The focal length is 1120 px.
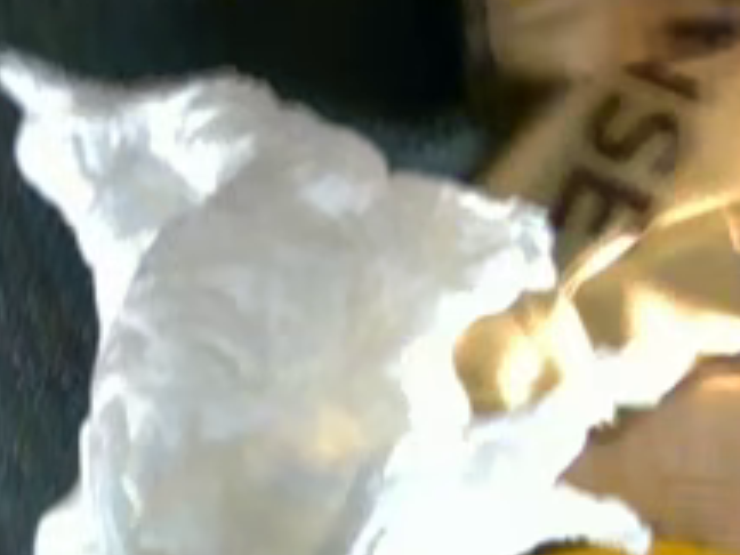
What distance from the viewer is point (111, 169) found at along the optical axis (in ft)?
0.314

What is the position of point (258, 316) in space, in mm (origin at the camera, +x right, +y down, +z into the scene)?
(-9, 3, 85)

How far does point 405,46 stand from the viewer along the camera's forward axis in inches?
5.12

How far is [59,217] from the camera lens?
5.09 inches

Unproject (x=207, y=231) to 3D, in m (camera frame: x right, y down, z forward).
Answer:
(-0.013, -0.004, 0.089)

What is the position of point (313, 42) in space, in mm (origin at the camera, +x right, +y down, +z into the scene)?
(-7, -27, 128)

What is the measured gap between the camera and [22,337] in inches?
5.26

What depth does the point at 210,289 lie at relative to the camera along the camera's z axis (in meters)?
0.086

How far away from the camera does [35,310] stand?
13.3 cm

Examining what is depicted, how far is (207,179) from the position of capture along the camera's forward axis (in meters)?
0.092

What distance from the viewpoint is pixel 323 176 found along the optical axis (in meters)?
0.092

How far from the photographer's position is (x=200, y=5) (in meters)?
0.124
